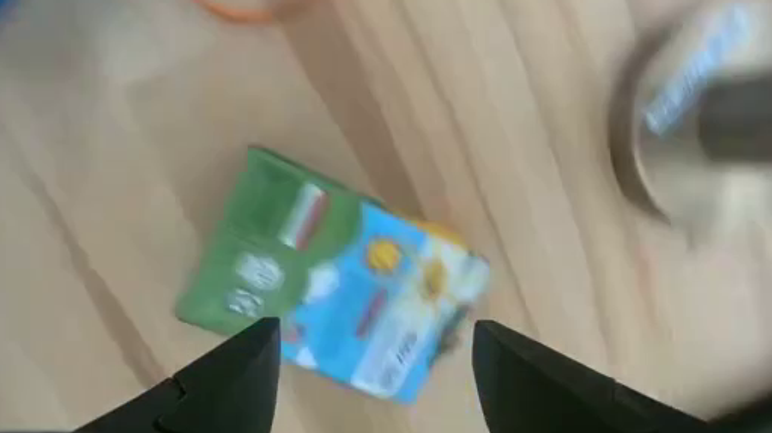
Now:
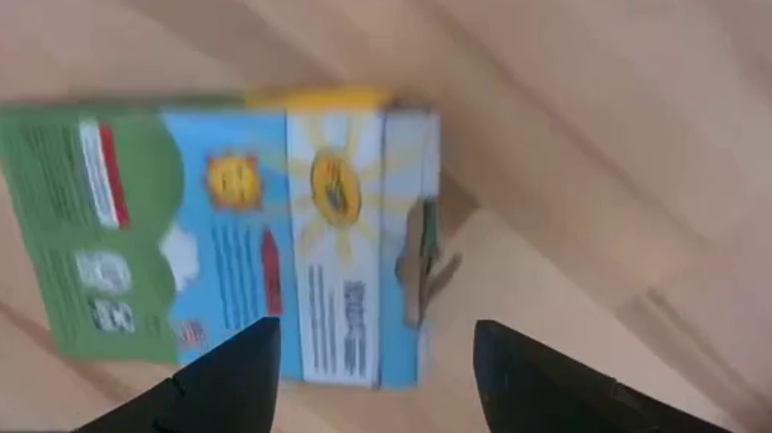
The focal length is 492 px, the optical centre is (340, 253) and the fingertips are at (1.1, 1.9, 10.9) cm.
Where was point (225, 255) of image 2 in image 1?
[351, 292]
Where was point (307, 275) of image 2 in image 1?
[390, 321]
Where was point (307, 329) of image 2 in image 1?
[372, 353]
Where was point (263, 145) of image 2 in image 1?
[408, 243]
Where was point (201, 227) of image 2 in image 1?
[347, 271]
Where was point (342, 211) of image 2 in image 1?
[429, 293]
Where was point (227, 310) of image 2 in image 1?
[330, 326]
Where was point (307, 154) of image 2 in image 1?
[428, 258]
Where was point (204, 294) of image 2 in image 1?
[321, 311]
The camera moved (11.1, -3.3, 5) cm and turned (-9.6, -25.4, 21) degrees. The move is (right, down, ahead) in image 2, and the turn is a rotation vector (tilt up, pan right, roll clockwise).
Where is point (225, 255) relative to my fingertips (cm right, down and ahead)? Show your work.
In image 1: (351, 292)
Lens distortion: small
Corrected for the turn = (351, 292) rotated by (9.6, 25.4, -21) degrees = (582, 158)
Shift in x = 582 - 225 = 357 px
Pixels from centre = 582 - 340 = 242 px
Depth = (focal length * move right - pixels from centre * move ahead) / shift = (492 * 11.1 - 242 * 5) / 357 = (5461.2 - 1210) / 357 = 4251.2 / 357 = 11.9 cm
Right of the camera = (x - centre x) * depth / focal length = (225 - 340) * 11.9 / 492 = -2.8 cm
Down from the camera = (y - centre y) * depth / focal length = (255 - 253) * 11.9 / 492 = 0.0 cm
Offset = (right, down, depth) - fingertips = (-2.8, 0.0, 11.9) - (1.1, 1.9, 10.9) = (-3.9, -1.9, 1.0) cm
Between the fingers? no
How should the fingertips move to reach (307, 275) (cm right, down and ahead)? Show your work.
In image 1: (390, 321)
Lens distortion: small
Corrected for the turn = (390, 321) rotated by (9.6, 25.4, -21) degrees = (642, 172)
Shift in x = 642 - 307 = 335 px
Pixels from centre = 642 - 340 = 302 px
Depth = (focal length * move right - pixels from centre * move ahead) / shift = (492 * 11.1 - 302 * 5) / 335 = (5461.2 - 1510) / 335 = 3951.2 / 335 = 11.8 cm
Right of the camera = (x - centre x) * depth / focal length = (307 - 340) * 11.8 / 492 = -0.8 cm
Down from the camera = (y - centre y) * depth / focal length = (275 - 253) * 11.8 / 492 = 0.5 cm
Offset = (right, down, depth) - fingertips = (-0.8, 0.5, 11.8) - (1.1, 1.9, 10.9) = (-1.9, -1.4, 0.9) cm
Between the fingers? maybe
